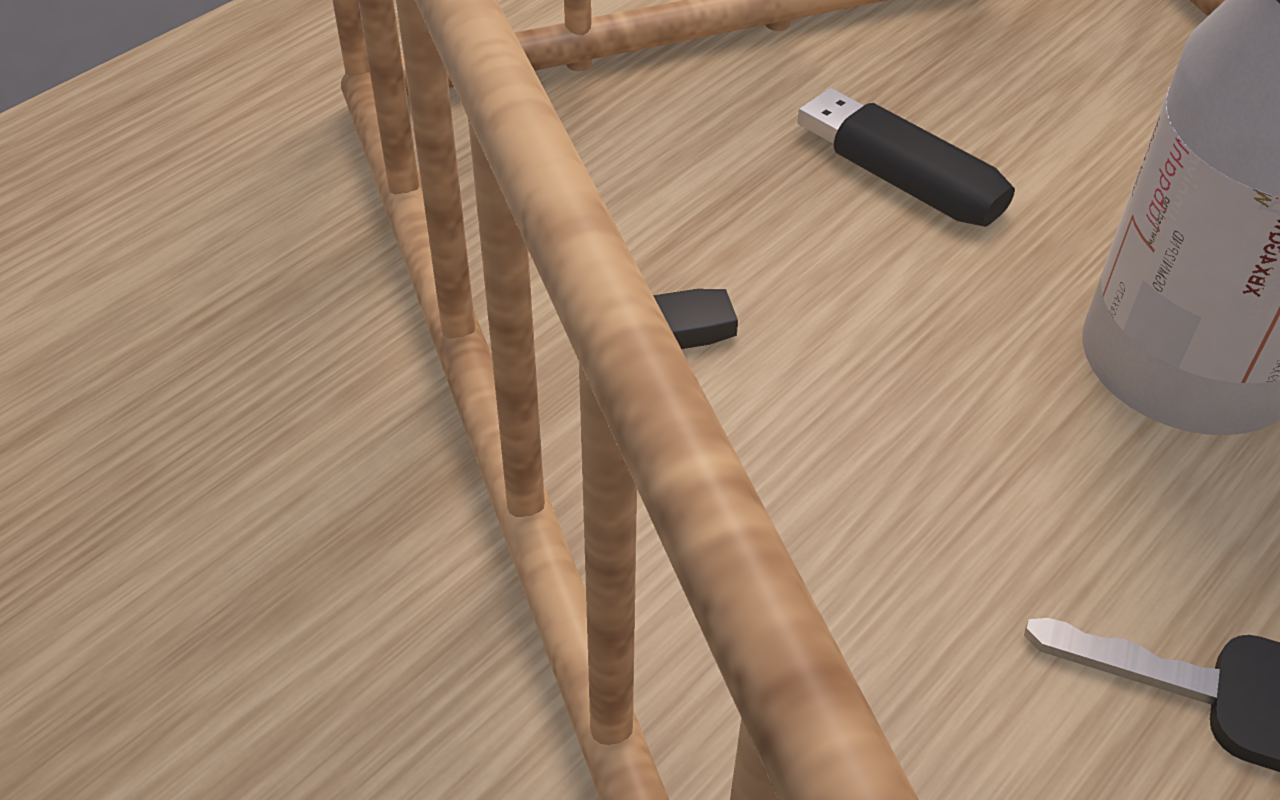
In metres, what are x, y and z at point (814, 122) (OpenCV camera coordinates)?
(0.041, -0.065, 0.317)

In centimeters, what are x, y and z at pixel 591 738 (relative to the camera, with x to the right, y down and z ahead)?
(-0.7, 5.2, 20.8)

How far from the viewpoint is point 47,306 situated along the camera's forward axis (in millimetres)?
282

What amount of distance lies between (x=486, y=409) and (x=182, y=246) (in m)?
0.091

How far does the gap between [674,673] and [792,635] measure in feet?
0.391

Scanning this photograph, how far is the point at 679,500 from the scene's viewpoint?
121mm

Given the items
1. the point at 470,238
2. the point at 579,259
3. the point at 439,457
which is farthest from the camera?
the point at 470,238

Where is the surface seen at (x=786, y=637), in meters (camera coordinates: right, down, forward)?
(0.012, 0.019, 0.110)

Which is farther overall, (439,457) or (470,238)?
(470,238)

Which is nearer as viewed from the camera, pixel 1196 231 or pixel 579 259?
pixel 579 259

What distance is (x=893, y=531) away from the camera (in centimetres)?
24.7

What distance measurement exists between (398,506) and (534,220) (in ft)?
0.374

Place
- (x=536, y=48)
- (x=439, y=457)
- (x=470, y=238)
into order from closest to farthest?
(x=439, y=457) → (x=470, y=238) → (x=536, y=48)

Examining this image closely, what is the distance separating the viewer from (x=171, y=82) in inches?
13.15

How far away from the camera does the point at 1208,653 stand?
23.0cm

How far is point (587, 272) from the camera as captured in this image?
139 mm

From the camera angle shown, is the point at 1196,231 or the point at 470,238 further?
the point at 470,238

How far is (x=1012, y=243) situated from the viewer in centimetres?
29.9

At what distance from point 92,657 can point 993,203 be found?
0.200 m

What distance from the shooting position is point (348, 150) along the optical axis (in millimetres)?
317

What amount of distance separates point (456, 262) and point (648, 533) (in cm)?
6.0

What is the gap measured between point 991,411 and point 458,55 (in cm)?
14.2

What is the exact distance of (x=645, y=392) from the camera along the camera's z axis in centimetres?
12.8
